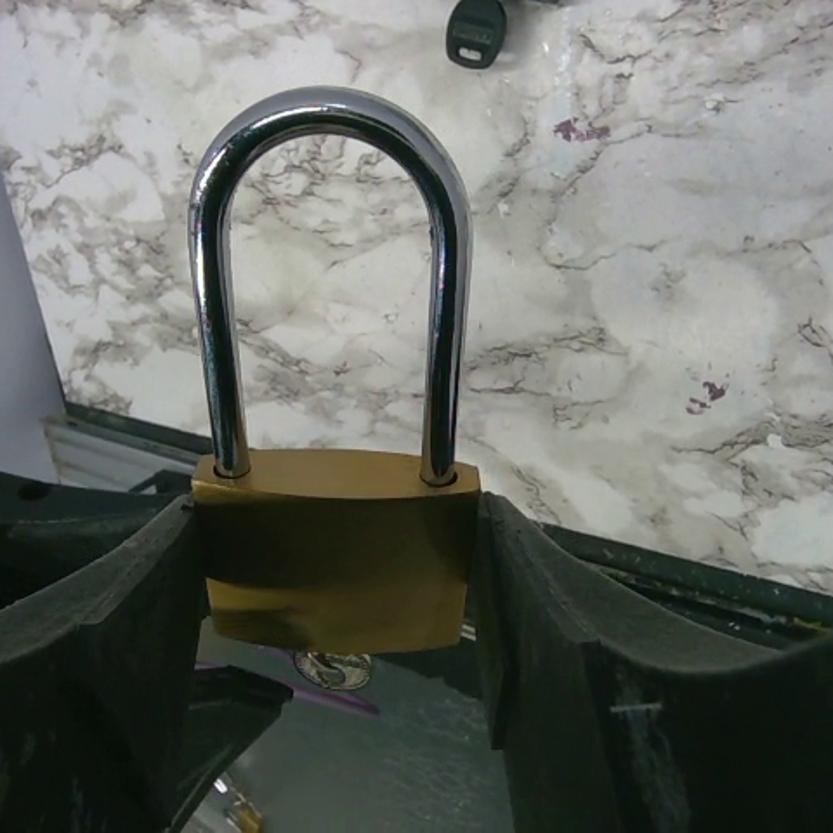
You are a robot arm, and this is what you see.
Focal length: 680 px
Question: Going from the bottom of the image toward the top, which do you get to later: the steel shackle or the brass padlock?
Answer: The steel shackle.

Question: Measuring in pixels up from the bottom edge of the photo, is the brass padlock at a greater height than the steel shackle?
Answer: No.

